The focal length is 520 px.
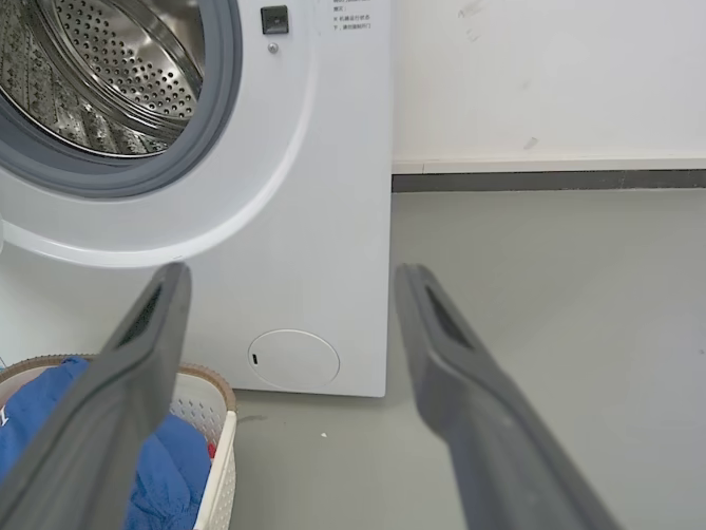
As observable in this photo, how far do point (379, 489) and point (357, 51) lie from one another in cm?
47.3

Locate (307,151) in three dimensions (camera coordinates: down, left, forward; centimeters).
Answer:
(-10.4, 4.2, 47.3)

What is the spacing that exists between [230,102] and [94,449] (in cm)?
44.7

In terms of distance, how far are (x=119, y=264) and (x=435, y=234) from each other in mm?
632

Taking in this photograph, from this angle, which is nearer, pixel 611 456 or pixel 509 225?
pixel 611 456

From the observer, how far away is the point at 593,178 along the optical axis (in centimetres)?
113.2

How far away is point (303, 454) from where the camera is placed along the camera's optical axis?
0.648 meters

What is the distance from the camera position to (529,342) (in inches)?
31.58

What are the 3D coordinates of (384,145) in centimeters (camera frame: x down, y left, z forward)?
(-10.7, -2.7, 46.7)

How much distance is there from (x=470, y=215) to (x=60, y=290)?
30.61 inches

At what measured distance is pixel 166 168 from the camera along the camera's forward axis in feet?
1.664

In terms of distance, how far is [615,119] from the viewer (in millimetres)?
1059

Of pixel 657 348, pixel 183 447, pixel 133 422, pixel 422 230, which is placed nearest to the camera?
pixel 133 422

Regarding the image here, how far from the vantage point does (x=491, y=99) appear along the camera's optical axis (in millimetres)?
1043

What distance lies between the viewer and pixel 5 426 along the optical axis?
1.673 feet

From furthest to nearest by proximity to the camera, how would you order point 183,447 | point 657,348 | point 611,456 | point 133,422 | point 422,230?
point 422,230, point 657,348, point 611,456, point 183,447, point 133,422

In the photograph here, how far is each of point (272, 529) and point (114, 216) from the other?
1.270ft

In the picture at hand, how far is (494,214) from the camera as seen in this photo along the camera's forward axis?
1.083 m

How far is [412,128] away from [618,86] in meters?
0.382

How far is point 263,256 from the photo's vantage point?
1.792ft

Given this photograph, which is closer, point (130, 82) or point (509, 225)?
point (130, 82)

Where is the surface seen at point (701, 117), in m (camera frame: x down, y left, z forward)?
(-0.280, -0.655, 1.052)

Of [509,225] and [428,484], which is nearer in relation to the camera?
[428,484]
